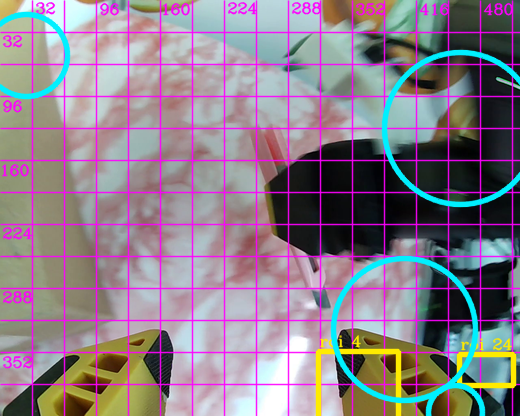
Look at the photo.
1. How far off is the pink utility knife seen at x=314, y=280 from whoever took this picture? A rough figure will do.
~22 centimeters
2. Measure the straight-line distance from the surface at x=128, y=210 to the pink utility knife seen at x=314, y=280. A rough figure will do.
~18 centimeters
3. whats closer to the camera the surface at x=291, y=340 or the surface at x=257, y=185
the surface at x=291, y=340
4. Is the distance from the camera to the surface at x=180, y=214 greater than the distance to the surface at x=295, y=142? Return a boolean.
false
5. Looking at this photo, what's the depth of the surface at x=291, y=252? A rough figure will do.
~29 centimeters
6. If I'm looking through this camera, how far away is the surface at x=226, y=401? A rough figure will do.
~21 centimeters
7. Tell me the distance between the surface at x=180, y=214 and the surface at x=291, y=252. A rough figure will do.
~12 centimeters
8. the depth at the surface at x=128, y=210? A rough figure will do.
~25 centimeters
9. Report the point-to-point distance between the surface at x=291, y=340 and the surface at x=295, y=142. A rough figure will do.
~24 centimeters
